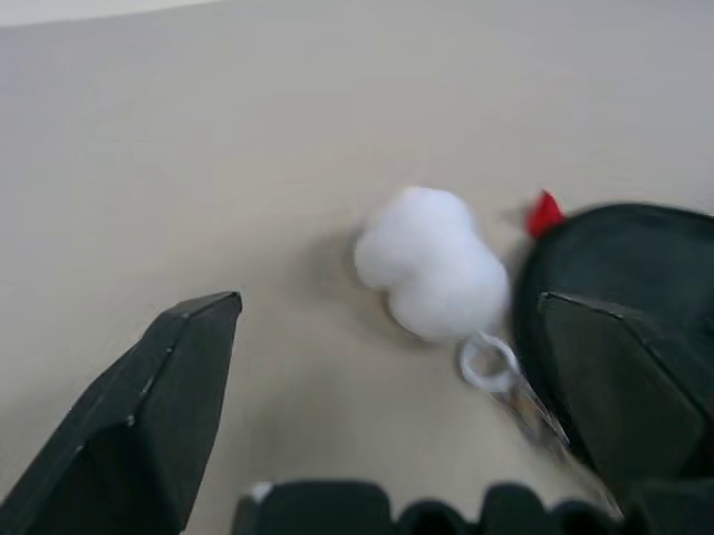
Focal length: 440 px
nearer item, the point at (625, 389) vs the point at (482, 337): the point at (625, 389)
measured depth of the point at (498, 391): 7.0 in
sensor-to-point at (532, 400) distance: 6.7 in
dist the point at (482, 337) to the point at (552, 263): 2.0 in
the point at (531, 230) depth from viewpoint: 9.1 in
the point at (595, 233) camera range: 8.7 in
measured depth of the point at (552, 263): 8.1 in
